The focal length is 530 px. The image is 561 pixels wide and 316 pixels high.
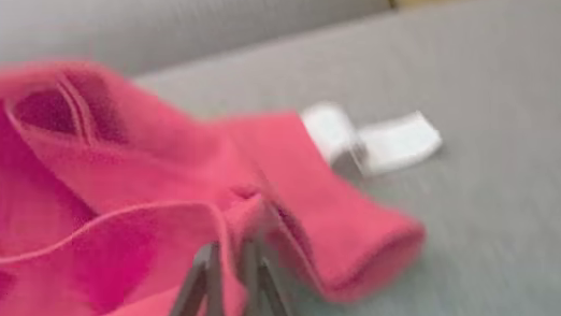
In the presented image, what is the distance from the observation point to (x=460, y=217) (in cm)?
18.6

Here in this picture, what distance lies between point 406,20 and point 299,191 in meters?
0.183

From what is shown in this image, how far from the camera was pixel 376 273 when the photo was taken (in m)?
0.166

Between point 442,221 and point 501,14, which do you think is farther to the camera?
point 501,14

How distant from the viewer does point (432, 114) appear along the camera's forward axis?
23.4 centimetres

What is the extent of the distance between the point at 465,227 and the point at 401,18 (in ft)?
0.562

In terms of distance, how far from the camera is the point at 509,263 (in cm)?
17.0

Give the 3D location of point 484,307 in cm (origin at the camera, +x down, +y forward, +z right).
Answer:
(4.5, 15.9, 6.0)

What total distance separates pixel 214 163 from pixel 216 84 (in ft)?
0.473

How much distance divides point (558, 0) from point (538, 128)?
0.425 feet

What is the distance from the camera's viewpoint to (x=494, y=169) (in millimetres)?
203

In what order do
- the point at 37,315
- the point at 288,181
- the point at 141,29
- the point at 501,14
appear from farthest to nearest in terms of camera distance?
the point at 141,29, the point at 501,14, the point at 288,181, the point at 37,315

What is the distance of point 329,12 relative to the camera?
19.12 inches

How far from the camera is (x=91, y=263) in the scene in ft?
0.459

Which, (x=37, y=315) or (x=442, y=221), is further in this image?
(x=442, y=221)

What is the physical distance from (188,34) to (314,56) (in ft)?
0.643

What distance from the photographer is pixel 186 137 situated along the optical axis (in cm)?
15.6

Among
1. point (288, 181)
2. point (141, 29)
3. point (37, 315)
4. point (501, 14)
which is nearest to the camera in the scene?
point (37, 315)

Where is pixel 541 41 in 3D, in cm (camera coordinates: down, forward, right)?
(-5.5, 27.1, 12.3)

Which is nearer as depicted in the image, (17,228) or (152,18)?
(17,228)

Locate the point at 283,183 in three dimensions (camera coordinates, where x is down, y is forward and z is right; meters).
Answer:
(0.008, 0.172, 0.001)

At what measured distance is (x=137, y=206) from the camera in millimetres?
135

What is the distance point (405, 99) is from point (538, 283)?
10.7 cm
